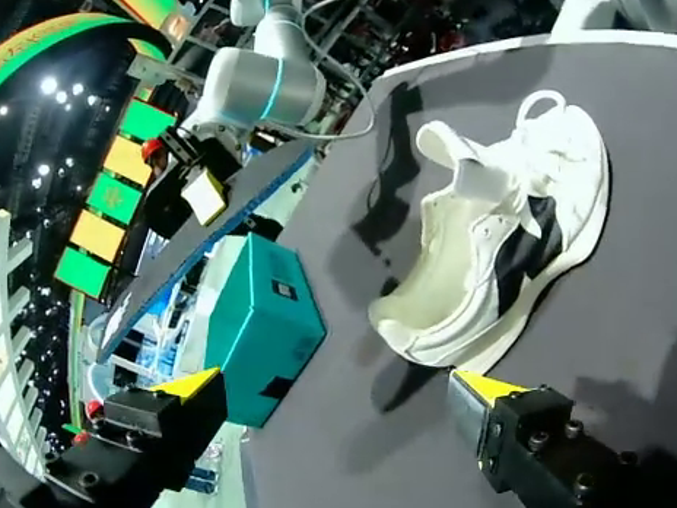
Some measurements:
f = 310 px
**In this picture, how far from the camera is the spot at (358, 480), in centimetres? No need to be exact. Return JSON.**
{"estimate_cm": 31}

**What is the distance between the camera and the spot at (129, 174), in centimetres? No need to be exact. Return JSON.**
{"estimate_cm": 479}

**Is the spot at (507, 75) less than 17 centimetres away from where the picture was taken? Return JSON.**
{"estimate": false}

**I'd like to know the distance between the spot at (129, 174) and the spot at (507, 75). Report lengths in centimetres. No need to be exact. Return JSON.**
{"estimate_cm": 626}

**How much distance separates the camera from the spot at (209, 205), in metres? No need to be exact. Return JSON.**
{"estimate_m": 0.19}

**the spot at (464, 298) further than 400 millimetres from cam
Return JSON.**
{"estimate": false}

